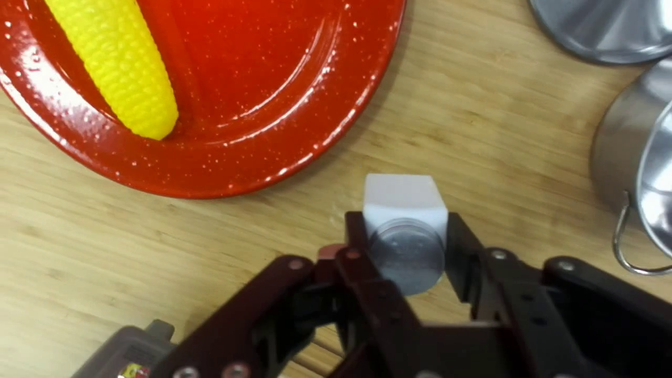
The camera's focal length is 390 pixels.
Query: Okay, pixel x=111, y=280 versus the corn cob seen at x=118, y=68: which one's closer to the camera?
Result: the corn cob seen at x=118, y=68
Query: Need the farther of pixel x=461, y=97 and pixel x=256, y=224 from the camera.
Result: pixel x=256, y=224
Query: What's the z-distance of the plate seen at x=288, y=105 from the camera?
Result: 24cm
